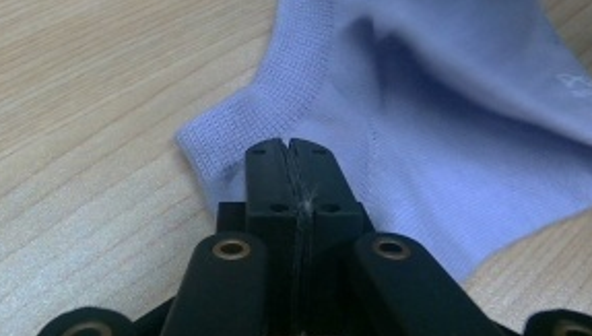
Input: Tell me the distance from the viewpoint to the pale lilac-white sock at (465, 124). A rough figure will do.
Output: Approx. 114 millimetres.
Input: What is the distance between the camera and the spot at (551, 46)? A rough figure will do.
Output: Approx. 139 millimetres.
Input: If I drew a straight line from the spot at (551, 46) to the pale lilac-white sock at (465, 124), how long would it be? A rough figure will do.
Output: Approx. 48 millimetres.
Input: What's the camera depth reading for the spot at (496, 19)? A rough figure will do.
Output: Approx. 136 millimetres.
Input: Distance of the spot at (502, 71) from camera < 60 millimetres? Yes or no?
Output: No.
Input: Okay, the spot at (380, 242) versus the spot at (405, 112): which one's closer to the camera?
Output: The spot at (380, 242).
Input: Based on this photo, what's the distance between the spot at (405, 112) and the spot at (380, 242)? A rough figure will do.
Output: Approx. 51 millimetres.
